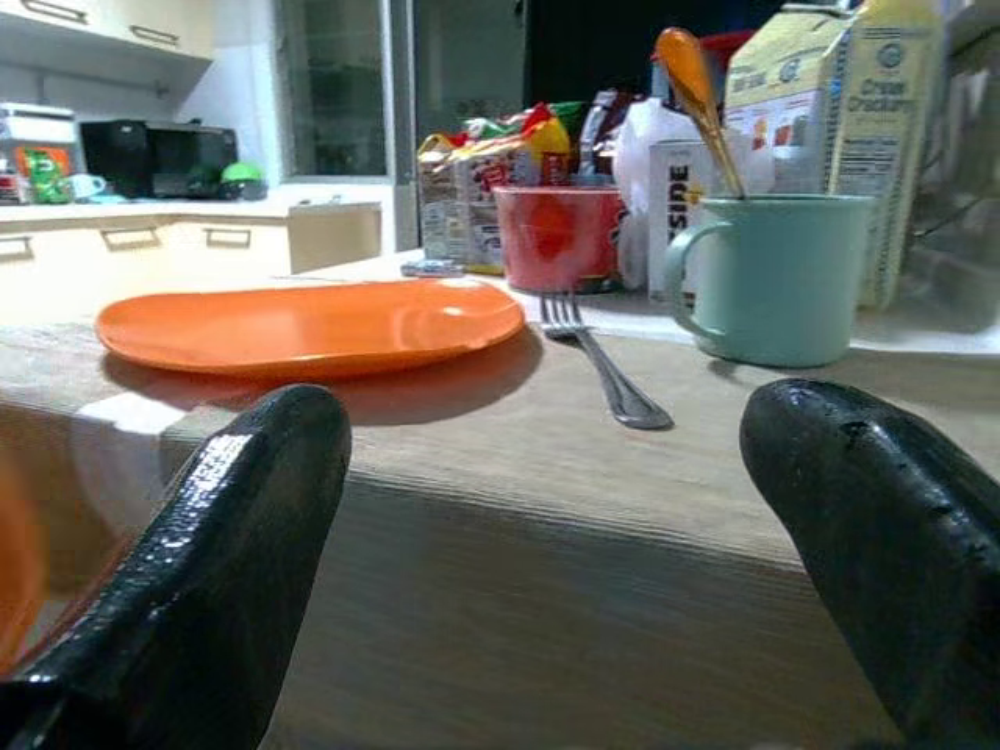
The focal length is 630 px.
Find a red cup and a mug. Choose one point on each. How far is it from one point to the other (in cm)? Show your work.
Red cup: at (557, 230), depth ≈ 48.3 cm
Mug: at (778, 272), depth ≈ 29.1 cm
Gap across the image ≈ 10.4 cm
Depth gap = 48.3 - 29.1 = 19.2 cm
Straight-line distance = √(gap across the image² + depth gap²) = √(10.4² + 19.2²) = 21.8 cm
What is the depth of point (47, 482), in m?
0.253
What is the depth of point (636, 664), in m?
0.171
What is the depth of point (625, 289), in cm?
50.5
